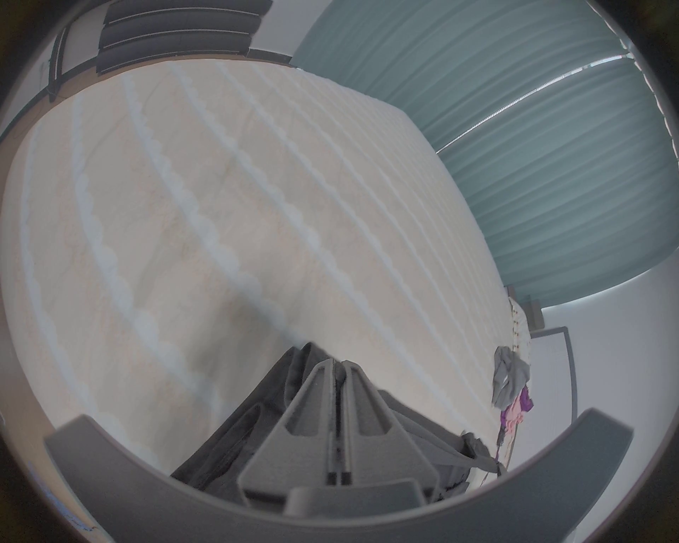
Along the viewing direction, how far away is the spot at pixel (237, 190)?
1) 38 millimetres
2) 151 millimetres
3) 301 millimetres
4) 75 millimetres
2
Estimate how far from the lens the spot at pixel (474, 156) is.
1) 968 millimetres
2) 498 millimetres
3) 1880 millimetres
4) 3653 millimetres
1
distance camera the spot at pixel (382, 284)
1) 231 millimetres
2) 578 millimetres
3) 365 millimetres
1
Which is closer to the camera if you compare the spot at pixel (324, 254) and the spot at pixel (176, 322)?
1) the spot at pixel (176, 322)
2) the spot at pixel (324, 254)
1
2000 millimetres: is the spot at pixel (498, 249) farther than that from the camera?
1) No
2) Yes
1
What depth does the camera see the spot at pixel (396, 383) at?
1) 198 millimetres
2) 409 millimetres
1
The spot at pixel (176, 322) is how far from the spot at pixel (498, 249)?
1) 3168 millimetres
2) 1821 millimetres
2
